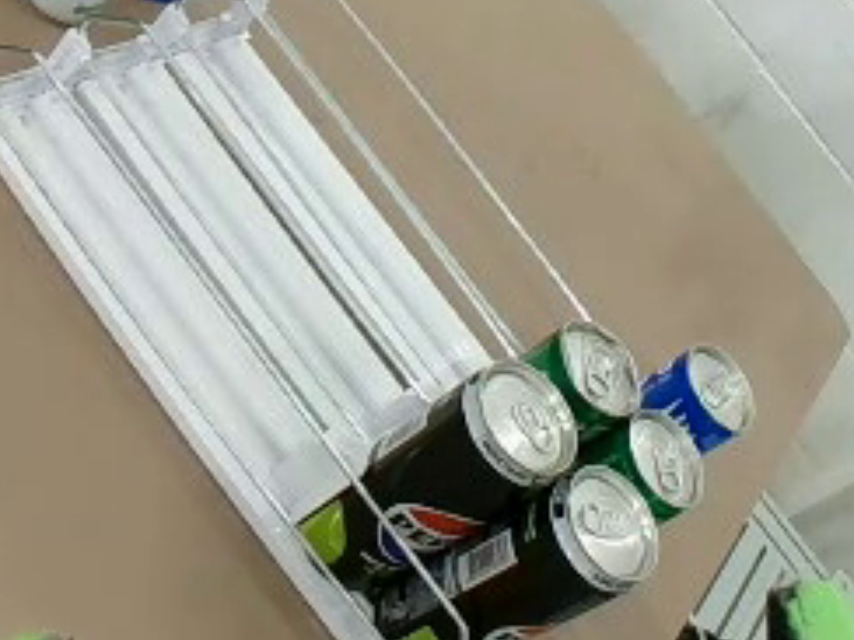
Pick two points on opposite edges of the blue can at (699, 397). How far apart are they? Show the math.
Physical size ≈ 5.0 cm
Opposite edges: (672, 361), (731, 439)
Size in the image = sqrt((731 - 672)^2 + (439 - 361)^2) = 98 px
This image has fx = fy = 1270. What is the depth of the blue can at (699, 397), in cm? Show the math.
Depth = focal length * physical size / size in the image = 1270 * 5.0 / 98 = 64.8 cm
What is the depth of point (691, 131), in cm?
113.4
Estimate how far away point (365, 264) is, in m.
0.729
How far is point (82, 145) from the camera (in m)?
0.630
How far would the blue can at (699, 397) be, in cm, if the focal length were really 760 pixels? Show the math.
Depth = focal length * physical size / size in the image = 760 * 5.0 / 98 = 38.8 cm
